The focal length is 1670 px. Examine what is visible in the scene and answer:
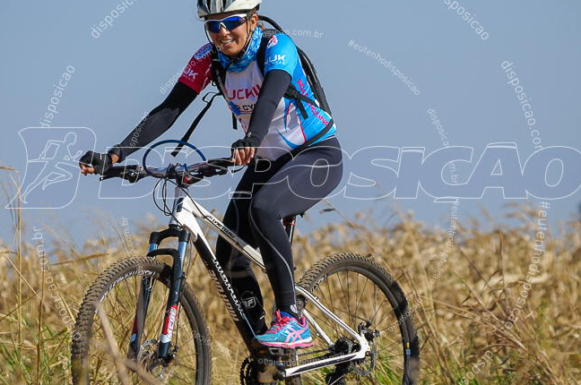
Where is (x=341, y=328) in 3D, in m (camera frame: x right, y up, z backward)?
(0.31, -0.83, -10.20)

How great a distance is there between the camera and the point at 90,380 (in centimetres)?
841

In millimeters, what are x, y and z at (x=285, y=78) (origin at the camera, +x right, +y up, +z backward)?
(-26, 613, -8987)

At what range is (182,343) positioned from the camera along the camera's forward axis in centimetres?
924

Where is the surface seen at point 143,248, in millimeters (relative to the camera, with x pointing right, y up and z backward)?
(-1122, -426, -12740)

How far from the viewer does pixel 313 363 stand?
31.3 ft

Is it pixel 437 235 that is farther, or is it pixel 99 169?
pixel 437 235

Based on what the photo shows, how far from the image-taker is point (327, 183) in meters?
9.63

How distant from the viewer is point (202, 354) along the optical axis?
29.1ft

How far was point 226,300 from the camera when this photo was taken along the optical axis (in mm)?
9224

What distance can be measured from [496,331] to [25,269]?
12.1ft

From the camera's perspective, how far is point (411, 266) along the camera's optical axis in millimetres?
14326

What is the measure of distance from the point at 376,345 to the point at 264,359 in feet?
5.70

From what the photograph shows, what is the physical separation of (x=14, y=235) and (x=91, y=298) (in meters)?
1.76

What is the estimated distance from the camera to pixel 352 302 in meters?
10.6

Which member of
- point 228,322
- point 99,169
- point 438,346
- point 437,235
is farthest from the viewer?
point 437,235

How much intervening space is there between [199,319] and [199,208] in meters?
0.59

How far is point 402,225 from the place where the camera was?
1461 centimetres

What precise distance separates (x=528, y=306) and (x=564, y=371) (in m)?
1.32

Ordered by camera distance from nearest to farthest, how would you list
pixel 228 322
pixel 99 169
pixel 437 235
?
pixel 99 169, pixel 228 322, pixel 437 235

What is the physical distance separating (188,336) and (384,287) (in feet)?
5.69

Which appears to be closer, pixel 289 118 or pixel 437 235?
pixel 289 118

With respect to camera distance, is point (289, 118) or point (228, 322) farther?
point (228, 322)
